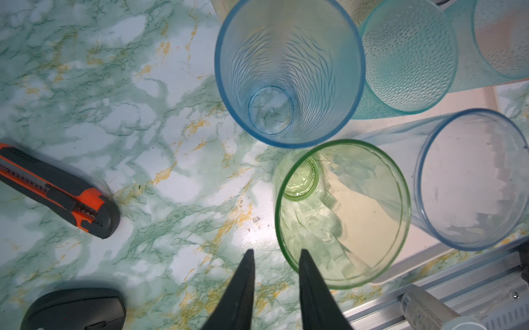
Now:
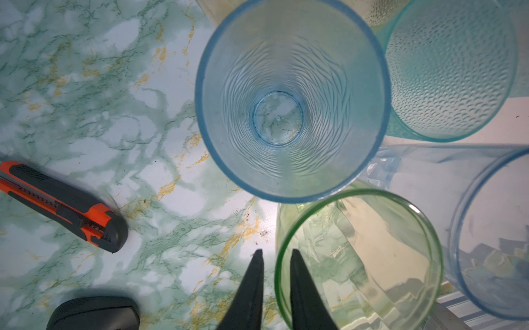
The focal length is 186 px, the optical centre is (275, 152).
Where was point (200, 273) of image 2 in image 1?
[192, 261]
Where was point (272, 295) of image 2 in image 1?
[263, 282]
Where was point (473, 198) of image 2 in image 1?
[429, 147]
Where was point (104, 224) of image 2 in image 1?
[97, 208]
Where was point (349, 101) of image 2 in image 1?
[334, 80]
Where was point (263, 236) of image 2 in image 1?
[255, 222]
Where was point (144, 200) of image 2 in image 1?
[138, 186]
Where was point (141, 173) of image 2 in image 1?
[137, 158]
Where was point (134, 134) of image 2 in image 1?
[133, 121]
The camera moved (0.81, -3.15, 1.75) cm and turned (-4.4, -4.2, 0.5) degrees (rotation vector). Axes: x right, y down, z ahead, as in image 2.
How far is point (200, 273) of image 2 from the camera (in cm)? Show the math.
In image 1: (192, 261)
Lens distortion: small, but non-square pixels can throw off triangulation
Depth ≈ 23.5 cm
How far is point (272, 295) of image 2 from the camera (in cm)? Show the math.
In image 1: (263, 282)
Lens distortion: small, but non-square pixels can throw off triangulation
Depth ≈ 24.3 cm
